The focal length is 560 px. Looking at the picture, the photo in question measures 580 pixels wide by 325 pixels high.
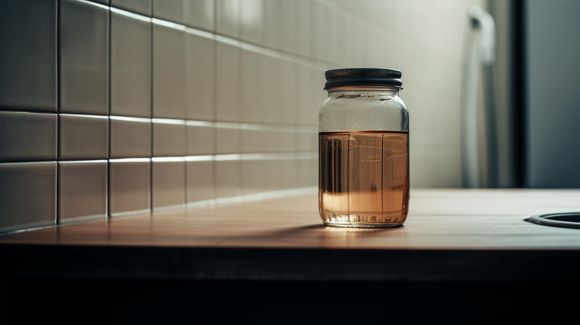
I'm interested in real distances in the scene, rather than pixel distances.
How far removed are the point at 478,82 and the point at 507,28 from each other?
1.51 feet

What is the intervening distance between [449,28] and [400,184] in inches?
83.8

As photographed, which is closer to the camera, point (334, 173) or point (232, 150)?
point (334, 173)

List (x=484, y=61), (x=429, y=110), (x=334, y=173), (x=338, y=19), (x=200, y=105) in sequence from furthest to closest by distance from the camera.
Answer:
(x=484, y=61) > (x=429, y=110) > (x=338, y=19) > (x=200, y=105) > (x=334, y=173)

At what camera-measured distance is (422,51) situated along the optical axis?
7.61 ft

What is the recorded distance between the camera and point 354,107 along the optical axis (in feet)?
2.37

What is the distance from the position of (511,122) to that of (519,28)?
555 mm

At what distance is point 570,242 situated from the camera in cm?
57

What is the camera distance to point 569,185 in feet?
8.50

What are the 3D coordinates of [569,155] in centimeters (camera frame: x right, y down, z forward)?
(129, -3, 259)

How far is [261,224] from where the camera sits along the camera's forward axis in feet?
2.43

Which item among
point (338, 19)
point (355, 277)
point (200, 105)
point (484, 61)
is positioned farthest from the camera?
point (484, 61)

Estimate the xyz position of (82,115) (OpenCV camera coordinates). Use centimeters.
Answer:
(-29, -7, 78)

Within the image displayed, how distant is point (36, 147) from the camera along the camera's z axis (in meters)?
0.72

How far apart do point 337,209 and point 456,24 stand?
2.25 meters

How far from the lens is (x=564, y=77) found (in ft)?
8.43

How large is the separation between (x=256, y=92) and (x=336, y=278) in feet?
2.49

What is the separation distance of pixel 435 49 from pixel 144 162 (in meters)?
1.85

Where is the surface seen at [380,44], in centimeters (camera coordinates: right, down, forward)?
(31, -40, 192)

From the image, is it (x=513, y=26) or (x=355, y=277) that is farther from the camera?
(x=513, y=26)

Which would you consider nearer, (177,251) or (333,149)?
(177,251)

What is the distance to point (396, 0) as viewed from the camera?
6.72ft

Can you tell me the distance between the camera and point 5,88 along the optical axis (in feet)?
2.20
